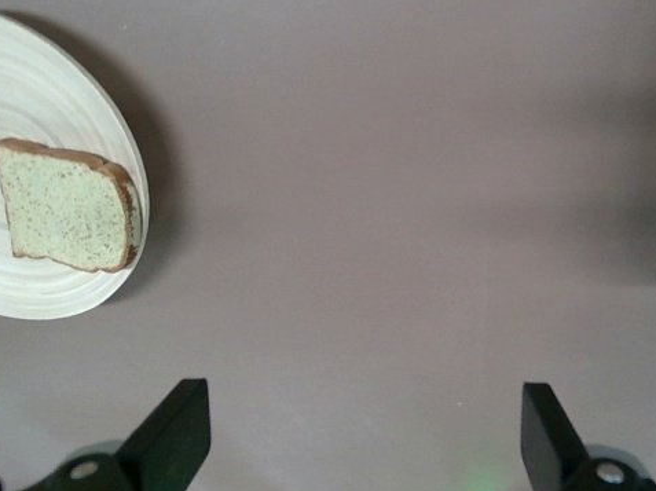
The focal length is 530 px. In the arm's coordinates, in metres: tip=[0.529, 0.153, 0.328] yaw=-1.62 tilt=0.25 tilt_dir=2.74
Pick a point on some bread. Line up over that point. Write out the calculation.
Bread: pixel (73, 211)
Where the gripper would land: (421, 139)
Gap right in the image ≈ -0.311 m
Gap up in the image ≈ -0.058 m
Image right, in the arm's axes = (cos(yaw), sin(yaw)) = (cos(-1.62), sin(-1.62)) = (-0.049, -0.999)
Image up, in the arm's axes = (-sin(yaw), cos(yaw)) = (0.999, -0.049)
Move = gap right × image right + gap up × image up = -0.311 × (-0.049, -0.999) + (-0.058) × (0.999, -0.049) = (-0.043, 0.314) m
Target = tip + move = (0.529, 0.153) + (-0.043, 0.314) = (0.486, 0.467) m
Length of the move = √((-0.043)² + 0.314²) = 0.317 m
Lined up before moving (within 0.02 m)? 0.317 ≥ 0.02, so no
